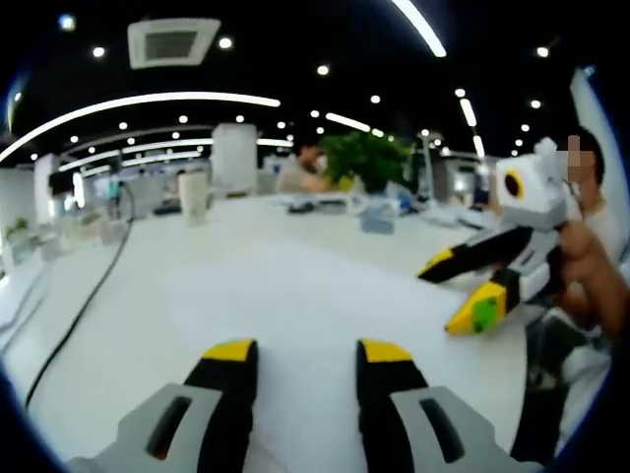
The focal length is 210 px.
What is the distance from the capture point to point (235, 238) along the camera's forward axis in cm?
36.6

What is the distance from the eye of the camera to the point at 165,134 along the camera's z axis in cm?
406.4

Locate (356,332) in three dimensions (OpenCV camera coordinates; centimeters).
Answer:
(3.2, 6.2, 14.0)

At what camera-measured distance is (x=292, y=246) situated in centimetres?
32.1

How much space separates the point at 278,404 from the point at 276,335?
57 mm

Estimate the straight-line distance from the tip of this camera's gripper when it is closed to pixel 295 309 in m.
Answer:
0.046

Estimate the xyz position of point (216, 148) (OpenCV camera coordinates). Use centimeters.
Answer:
(-240.3, -243.2, 445.2)

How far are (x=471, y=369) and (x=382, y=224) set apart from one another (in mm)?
332

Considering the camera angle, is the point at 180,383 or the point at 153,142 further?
the point at 153,142

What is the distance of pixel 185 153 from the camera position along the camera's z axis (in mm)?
4651

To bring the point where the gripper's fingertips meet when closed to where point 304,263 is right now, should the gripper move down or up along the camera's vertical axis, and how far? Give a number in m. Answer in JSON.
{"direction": "up", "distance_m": 0.028}

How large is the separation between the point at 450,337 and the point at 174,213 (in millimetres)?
892

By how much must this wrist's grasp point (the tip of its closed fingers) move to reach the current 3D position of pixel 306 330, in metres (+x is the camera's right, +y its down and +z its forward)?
(-0.002, 0.011, 0.020)

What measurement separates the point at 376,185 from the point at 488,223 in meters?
0.443

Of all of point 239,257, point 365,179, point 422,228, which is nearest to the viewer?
point 239,257

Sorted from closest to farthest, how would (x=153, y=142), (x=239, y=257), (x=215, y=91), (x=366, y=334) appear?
(x=366, y=334)
(x=239, y=257)
(x=215, y=91)
(x=153, y=142)

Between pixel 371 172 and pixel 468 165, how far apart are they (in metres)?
6.073

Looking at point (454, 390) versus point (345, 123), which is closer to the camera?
point (454, 390)

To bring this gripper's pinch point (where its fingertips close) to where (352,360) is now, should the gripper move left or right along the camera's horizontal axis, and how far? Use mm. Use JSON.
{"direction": "right", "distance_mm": 28}

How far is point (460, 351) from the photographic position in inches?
4.19

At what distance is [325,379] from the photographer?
101mm

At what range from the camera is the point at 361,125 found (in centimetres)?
486.2

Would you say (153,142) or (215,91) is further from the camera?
(153,142)

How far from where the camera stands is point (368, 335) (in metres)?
0.136

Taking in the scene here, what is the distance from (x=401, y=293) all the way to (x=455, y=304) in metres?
0.058

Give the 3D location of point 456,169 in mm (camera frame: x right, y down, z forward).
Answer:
(4080, -2153, 4659)

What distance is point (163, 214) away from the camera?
26.77 inches
